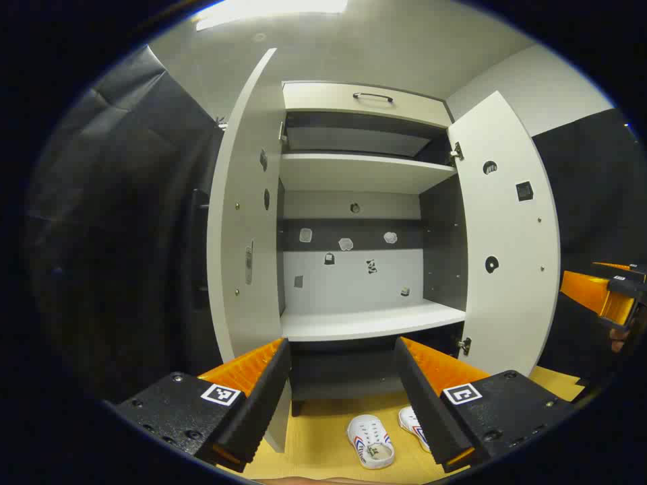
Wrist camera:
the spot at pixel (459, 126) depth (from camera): 41.3 centimetres.
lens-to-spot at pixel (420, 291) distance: 67.8 centimetres.
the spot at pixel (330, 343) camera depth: 63.5 centimetres.
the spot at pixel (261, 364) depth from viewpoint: 10.9 centimetres.
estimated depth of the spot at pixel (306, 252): 68.7 centimetres.
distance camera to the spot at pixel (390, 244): 68.6 centimetres.
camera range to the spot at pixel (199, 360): 64.5 centimetres.
